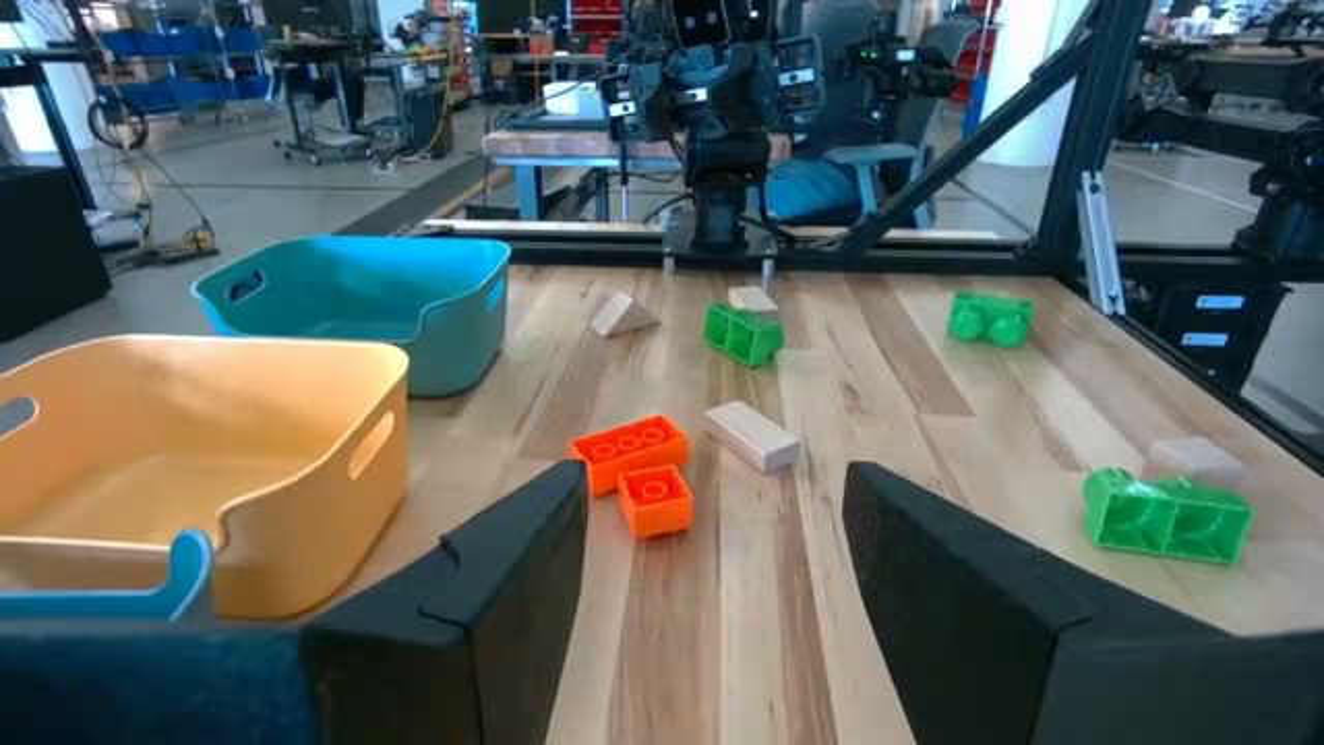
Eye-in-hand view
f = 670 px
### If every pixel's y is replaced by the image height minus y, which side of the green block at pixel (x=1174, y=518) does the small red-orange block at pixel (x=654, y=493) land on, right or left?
left

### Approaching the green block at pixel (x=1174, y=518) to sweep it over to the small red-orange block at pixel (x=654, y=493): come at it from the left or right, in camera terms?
right

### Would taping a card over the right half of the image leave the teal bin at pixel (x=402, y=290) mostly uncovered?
yes

